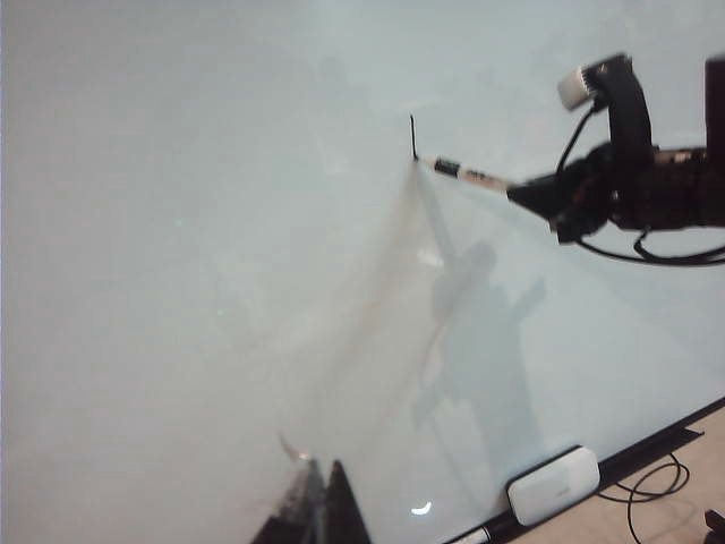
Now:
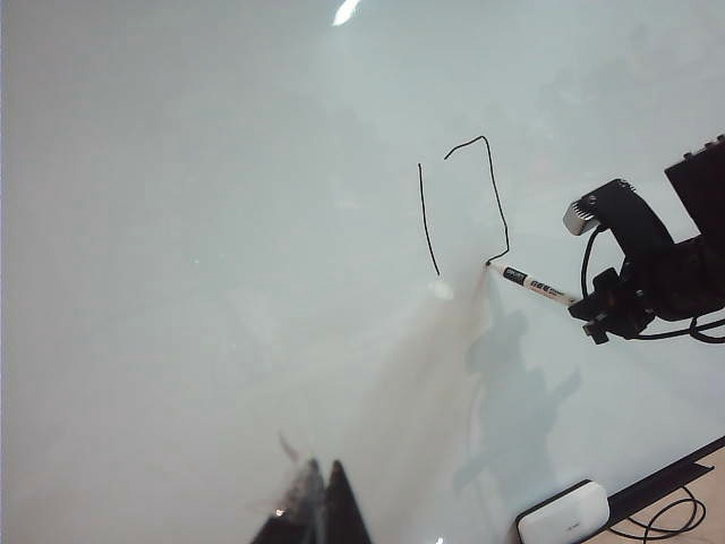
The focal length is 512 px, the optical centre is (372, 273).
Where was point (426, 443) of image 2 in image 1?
[416, 410]
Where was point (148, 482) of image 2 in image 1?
[130, 451]
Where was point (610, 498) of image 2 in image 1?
[600, 463]
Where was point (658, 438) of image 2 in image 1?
[649, 403]
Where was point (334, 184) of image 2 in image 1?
[321, 140]
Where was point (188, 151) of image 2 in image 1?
[163, 103]
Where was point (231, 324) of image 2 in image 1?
[213, 289]
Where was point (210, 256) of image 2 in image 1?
[189, 217]
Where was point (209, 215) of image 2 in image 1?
[186, 173]
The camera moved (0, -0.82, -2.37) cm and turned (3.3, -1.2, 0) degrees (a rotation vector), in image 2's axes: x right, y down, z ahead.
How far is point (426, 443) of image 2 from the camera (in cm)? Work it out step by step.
Same point in image 1: (416, 410)
Lens distortion: small
Corrected for the turn = (416, 410) rotated by (-3.3, 1.2, 0) degrees = (428, 442)
Disparity in x = 428 - 426 = 2 px, too small to triangulate
Estimated depth ≈ 63.2 cm
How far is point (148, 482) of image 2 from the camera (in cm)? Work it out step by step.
Same point in image 1: (130, 451)
Lens distortion: small
Corrected for the turn = (130, 451) rotated by (-3.3, 1.2, 0) degrees = (138, 483)
Disparity in x = 138 - 148 = -10 px
Pixels from centre = 138 - 372 = -234 px
Depth = (focal length × move right - pixels from centre × move ahead) / disparity = (512 × 0 - (-234) × (-2.37)) / (-10) = (0 - 554.58) / (-10) = -554.58 / (-10) = 55.5 cm
